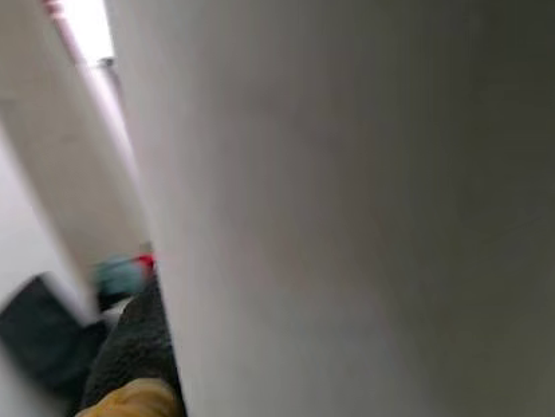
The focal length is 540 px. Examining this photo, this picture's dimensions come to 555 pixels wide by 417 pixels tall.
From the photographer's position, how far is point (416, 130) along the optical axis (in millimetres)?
49

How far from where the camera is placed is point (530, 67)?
46 mm

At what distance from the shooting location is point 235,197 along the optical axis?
55mm

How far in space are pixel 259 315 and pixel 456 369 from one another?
0.071ft

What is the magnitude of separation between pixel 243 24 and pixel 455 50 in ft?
0.062

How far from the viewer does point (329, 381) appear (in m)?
0.061

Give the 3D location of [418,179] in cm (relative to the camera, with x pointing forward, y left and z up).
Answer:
(5.0, -1.3, 0.3)

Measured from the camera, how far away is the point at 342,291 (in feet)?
0.184

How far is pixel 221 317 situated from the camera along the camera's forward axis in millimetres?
62

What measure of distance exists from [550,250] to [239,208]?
3.1 cm

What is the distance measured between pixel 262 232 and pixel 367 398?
0.076 ft

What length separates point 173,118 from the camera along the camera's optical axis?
2.16 inches

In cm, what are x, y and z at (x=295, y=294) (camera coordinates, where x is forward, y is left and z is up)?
(5.7, -0.2, -0.9)

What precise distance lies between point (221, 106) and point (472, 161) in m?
0.024

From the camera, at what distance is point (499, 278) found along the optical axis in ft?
0.176

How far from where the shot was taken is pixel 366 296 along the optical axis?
2.20 inches

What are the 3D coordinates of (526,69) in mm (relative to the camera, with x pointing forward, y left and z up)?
(46, -22, 12)
